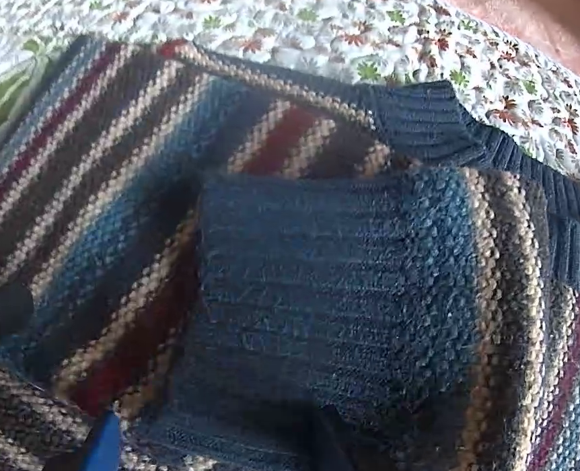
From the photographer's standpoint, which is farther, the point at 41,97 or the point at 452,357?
the point at 41,97

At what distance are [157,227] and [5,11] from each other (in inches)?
12.46

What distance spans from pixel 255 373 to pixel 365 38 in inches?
8.11

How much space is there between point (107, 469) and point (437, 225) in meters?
0.12

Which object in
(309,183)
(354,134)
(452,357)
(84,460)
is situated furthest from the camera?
(354,134)

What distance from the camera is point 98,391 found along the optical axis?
12.0 centimetres

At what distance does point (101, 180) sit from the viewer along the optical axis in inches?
6.33

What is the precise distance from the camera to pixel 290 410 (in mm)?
117

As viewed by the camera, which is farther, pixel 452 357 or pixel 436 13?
pixel 436 13

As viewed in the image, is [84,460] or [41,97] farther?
[41,97]

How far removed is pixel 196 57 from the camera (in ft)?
0.65

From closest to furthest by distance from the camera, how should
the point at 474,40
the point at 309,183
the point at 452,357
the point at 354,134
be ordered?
the point at 452,357 < the point at 309,183 < the point at 354,134 < the point at 474,40

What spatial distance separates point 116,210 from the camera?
15.5 cm

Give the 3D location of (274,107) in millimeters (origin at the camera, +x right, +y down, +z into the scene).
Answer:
(-5, -57, 177)

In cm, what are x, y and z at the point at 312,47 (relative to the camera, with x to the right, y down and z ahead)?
(1.7, -11.2, 22.7)

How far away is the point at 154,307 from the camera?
0.14 m

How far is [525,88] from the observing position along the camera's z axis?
0.759ft

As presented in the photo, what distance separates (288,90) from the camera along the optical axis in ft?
0.63

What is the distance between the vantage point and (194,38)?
0.23 m

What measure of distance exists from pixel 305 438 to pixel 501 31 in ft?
1.02

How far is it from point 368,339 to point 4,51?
1.053 ft

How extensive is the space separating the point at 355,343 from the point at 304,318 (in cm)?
1.8

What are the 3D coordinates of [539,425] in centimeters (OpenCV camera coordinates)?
(10.1, 6.6, 12.7)
